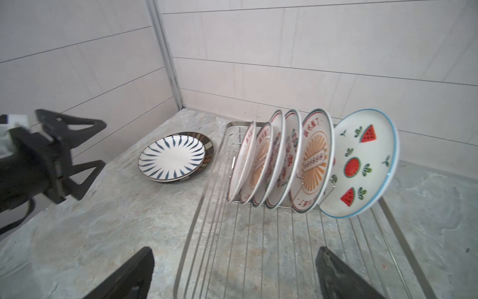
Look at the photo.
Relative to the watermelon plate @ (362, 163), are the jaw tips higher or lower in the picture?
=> Lower.
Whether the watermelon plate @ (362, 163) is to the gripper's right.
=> Yes.
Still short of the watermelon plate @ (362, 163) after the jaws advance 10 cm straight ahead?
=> Yes.
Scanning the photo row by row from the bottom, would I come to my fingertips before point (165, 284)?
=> No.
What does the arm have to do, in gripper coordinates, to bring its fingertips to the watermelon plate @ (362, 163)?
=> Right 24.1 cm, down 5.0 cm, forward 20.2 cm.
